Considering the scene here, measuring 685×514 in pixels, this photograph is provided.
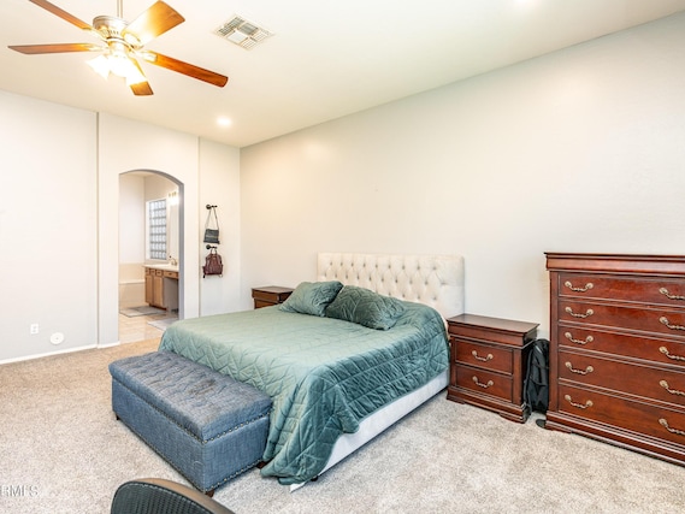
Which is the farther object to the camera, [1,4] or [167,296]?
[167,296]

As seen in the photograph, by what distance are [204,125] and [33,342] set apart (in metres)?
3.32

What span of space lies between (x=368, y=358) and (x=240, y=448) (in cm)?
95

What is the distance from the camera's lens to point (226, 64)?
334cm

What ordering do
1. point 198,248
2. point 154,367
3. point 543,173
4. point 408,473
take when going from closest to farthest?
point 408,473, point 154,367, point 543,173, point 198,248

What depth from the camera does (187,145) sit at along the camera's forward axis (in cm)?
545

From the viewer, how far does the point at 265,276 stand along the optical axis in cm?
584

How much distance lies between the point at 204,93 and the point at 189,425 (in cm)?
337

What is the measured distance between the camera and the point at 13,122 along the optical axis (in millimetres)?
4084

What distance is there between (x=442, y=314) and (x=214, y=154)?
4.32 metres

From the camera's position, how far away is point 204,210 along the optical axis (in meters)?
5.76

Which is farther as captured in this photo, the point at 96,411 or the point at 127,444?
the point at 96,411

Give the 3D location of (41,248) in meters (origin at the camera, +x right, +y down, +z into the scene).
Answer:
(-3.46, -0.10, 4.29)

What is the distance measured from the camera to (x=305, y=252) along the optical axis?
5.25 metres

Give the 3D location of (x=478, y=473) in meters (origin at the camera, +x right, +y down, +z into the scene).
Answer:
(0.81, 1.28, 2.24)

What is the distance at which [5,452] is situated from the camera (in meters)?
2.39

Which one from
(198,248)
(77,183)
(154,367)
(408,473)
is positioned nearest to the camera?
(408,473)

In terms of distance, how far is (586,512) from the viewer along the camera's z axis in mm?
1918

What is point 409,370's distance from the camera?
2.87 metres

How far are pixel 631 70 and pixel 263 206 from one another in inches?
180

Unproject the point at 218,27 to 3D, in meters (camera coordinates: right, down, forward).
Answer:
(-0.92, -1.71, 2.79)

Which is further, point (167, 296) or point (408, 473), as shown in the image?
point (167, 296)

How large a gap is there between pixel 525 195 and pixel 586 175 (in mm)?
468
